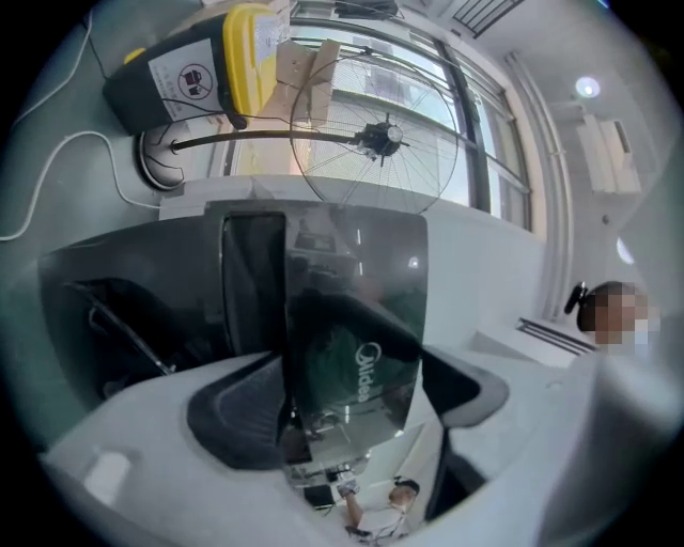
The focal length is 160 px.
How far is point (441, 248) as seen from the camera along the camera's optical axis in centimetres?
106.5

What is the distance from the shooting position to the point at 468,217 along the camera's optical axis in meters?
1.097

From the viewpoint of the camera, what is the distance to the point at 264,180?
0.704m

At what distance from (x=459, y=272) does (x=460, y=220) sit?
1.357 feet

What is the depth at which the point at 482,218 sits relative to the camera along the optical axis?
1134mm

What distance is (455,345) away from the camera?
1.274 m

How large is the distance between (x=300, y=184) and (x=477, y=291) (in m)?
1.628

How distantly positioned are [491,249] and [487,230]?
18.9 cm

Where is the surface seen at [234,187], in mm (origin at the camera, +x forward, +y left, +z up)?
(618, 535, 392)

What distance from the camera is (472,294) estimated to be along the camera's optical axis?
1.224 m

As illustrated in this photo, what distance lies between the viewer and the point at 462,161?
142.3 cm

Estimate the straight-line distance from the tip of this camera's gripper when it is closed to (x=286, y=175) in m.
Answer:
0.889

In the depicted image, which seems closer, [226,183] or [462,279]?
[226,183]

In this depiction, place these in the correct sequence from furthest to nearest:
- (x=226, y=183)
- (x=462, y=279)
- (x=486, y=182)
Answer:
(x=486, y=182) → (x=462, y=279) → (x=226, y=183)

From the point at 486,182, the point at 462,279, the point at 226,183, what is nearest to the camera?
the point at 226,183

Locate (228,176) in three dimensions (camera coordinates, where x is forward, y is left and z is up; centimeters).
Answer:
(62.7, 59.8, 46.8)

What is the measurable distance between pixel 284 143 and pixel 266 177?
17.73 inches

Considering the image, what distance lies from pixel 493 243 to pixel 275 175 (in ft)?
6.051

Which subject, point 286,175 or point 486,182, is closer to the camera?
point 286,175

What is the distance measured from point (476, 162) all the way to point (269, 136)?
7.057 ft

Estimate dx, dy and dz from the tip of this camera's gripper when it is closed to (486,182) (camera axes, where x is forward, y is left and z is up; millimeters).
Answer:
(1315, -1646, 1112)

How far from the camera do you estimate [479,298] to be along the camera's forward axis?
4.142 ft

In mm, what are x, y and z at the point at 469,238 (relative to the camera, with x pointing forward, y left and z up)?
(1129, -995, 261)

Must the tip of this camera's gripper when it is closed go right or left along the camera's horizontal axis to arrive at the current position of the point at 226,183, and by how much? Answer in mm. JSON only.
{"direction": "left", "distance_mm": 604}

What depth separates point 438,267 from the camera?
3.539 ft
